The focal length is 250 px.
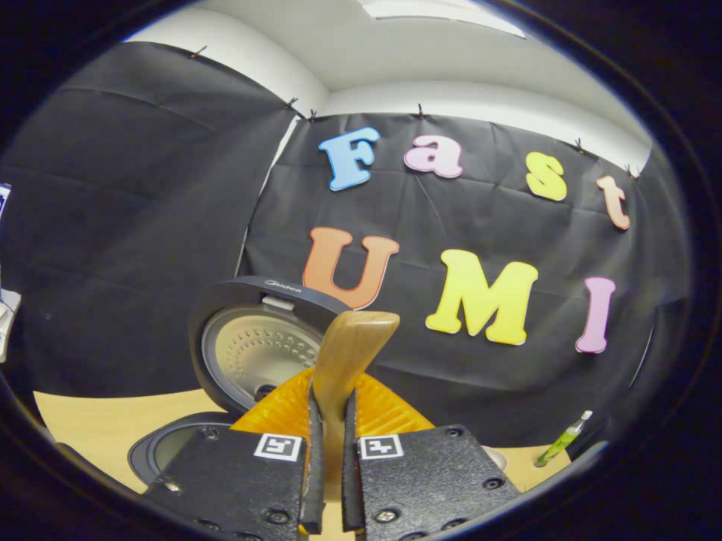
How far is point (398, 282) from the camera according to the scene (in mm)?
747

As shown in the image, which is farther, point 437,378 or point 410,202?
point 410,202

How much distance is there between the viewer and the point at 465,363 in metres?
0.636

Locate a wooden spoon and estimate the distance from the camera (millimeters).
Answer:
(349, 353), 96 millimeters

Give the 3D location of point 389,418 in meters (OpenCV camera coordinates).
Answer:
(0.015, 0.070, 0.083)

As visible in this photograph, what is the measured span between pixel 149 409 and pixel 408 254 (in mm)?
860

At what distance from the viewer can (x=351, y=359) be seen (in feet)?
0.318

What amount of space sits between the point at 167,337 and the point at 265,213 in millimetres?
665

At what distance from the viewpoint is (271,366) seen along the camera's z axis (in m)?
0.206

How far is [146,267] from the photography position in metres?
0.549

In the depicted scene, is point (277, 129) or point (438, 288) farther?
point (277, 129)

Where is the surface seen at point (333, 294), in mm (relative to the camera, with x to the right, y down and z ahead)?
(-86, 85, 758)

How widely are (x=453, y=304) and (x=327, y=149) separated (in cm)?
84.5

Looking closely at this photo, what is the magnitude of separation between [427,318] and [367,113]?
1.056 meters

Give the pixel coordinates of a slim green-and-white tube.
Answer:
[565, 439]

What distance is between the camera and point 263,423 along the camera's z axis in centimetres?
7.2

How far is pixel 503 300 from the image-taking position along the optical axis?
66.3cm

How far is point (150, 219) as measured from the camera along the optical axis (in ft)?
1.775

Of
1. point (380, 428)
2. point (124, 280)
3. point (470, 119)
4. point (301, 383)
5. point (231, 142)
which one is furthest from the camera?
point (470, 119)
